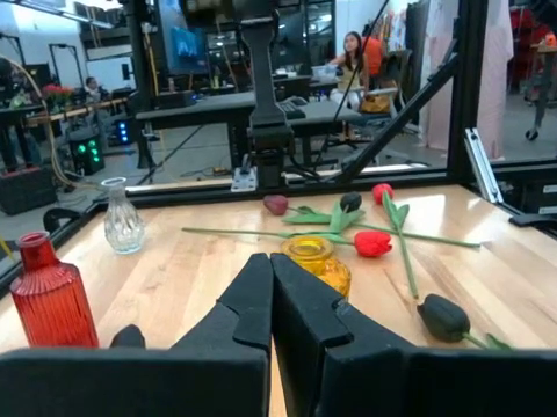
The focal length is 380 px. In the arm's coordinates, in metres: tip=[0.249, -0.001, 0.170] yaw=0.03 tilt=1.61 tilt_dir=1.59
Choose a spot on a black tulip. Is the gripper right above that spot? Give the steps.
Black tulip: at (445, 317)
Spot straight below the gripper: below the picture
Error right in the picture ≈ 0.157 m
Error up in the picture ≈ 0.183 m
Picture right, in the arm's axes = (cos(yaw), sin(yaw)) = (cos(0.03), sin(0.03)) = (1.000, 0.030)
Picture up, in the arm's axes = (-sin(yaw), cos(yaw)) = (-0.030, 1.000)
Move = error right · picture right + error up · picture up = 0.157 · (1.000, 0.030) + 0.183 · (-0.030, 1.000) = (0.152, 0.188) m
Goal = tip + move = (0.249, -0.001) + (0.152, 0.188) = (0.401, 0.187) m
Distance to move = √(0.152² + 0.188²) = 0.242 m
Lined up (within 0.02 m)? 0.242 ≥ 0.02, so no
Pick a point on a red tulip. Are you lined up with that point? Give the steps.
Red tulip: at (373, 244)
Spot straight below the gripper: below the picture
Error right in the picture ≈ 0.150 m
Error up in the picture ≈ 0.348 m
Picture right, in the arm's axes = (cos(yaw), sin(yaw)) = (cos(0.03), sin(0.03)) = (1.000, 0.030)
Picture up, in the arm's axes = (-sin(yaw), cos(yaw)) = (-0.030, 1.000)
Move = error right · picture right + error up · picture up = 0.150 · (1.000, 0.030) + 0.348 · (-0.030, 1.000) = (0.140, 0.352) m
Goal = tip + move = (0.249, -0.001) + (0.140, 0.352) = (0.389, 0.351) m
Distance to move = √(0.140² + 0.352²) = 0.379 m
Lined up (within 0.02 m)? 0.379 ≥ 0.02, so no
